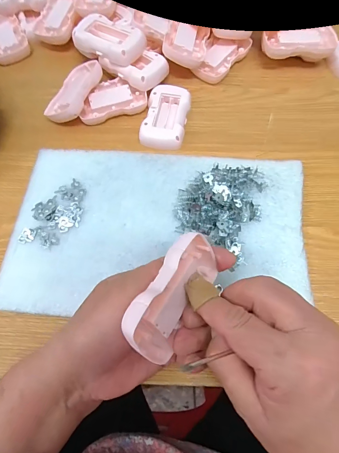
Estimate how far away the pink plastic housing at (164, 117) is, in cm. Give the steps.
Endpoints: (173, 85), (158, 149)
Physical span ≈ 8.1 cm
Apparent span = √((173 - 158)² + (149 - 85)²) = 66 px
Focal length ≈ 290 px
Distance from the camera = focal length × physical span / apparent span = 290 × 8.1 / 66 = 35.6 cm
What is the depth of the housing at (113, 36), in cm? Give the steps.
Endpoints: (73, 28), (142, 53)
Physical span ≈ 9.3 cm
Apparent span = √((142 - 73)² + (53 - 28)²) = 73 px
Distance from the camera = focal length × physical span / apparent span = 290 × 9.3 / 73 = 36.9 cm
